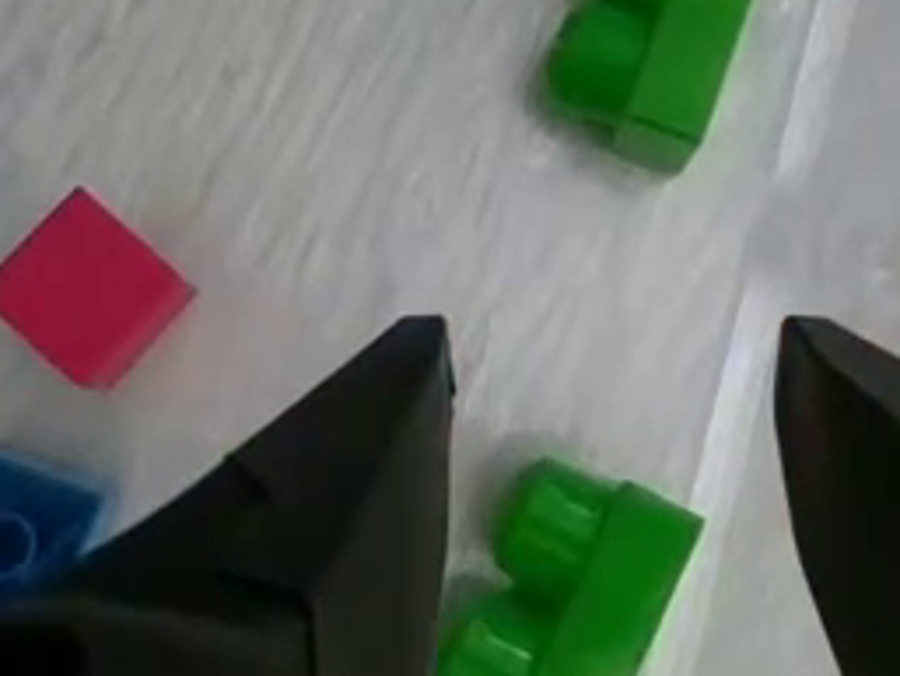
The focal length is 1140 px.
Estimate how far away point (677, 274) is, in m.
0.279
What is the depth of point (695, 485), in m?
0.270
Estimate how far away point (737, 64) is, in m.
0.291
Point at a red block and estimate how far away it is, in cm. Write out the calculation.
Position in the image: (85, 288)
Edges: (27, 239), (146, 347)
Size in the image = √((146 - 27)² + (347 - 239)²) = 161 px
True size ≈ 3.3 cm
Distance from the camera = focal length × true size / size in the image = 1140 × 3.3 / 161 = 23.4 cm
